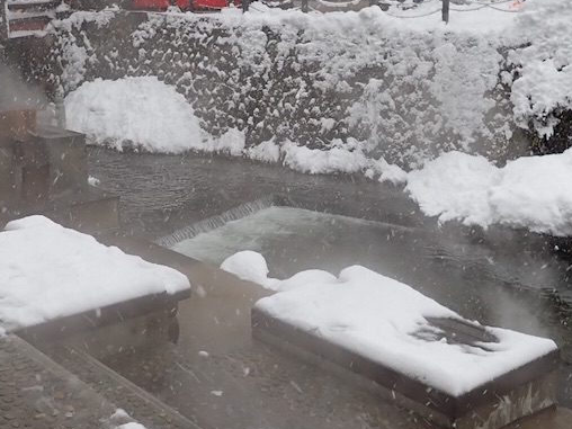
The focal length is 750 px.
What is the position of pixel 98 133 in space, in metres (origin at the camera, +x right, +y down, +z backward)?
(-4.95, -2.14, -19.57)

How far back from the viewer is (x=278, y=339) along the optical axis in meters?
5.51

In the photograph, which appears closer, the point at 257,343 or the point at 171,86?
the point at 257,343

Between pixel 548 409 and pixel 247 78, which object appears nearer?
pixel 548 409

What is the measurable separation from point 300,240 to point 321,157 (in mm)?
4059

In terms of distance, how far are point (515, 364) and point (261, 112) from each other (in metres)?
13.4

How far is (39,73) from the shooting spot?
21.4 metres

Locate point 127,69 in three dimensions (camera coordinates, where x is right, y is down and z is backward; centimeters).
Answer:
(-429, -394, -2006)

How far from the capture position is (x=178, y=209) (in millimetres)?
14228

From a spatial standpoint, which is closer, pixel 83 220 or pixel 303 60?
pixel 83 220

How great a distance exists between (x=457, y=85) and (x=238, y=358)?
10835 mm

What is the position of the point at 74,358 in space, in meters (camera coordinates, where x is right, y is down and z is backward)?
(-1.40, 0.95, -4.95)

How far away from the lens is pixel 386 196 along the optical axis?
1510cm

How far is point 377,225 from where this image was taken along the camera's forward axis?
1379 cm

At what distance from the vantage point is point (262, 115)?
17.7m

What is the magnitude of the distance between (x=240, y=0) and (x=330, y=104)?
16.9ft

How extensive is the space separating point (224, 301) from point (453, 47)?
32.5 feet

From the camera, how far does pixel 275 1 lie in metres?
18.9

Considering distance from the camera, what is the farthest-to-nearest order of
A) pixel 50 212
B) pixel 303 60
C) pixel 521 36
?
pixel 303 60
pixel 521 36
pixel 50 212

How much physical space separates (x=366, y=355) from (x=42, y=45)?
18.8m

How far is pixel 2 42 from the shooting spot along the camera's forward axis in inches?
786

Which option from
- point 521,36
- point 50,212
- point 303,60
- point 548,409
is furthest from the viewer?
point 303,60

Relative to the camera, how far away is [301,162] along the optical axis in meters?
16.8
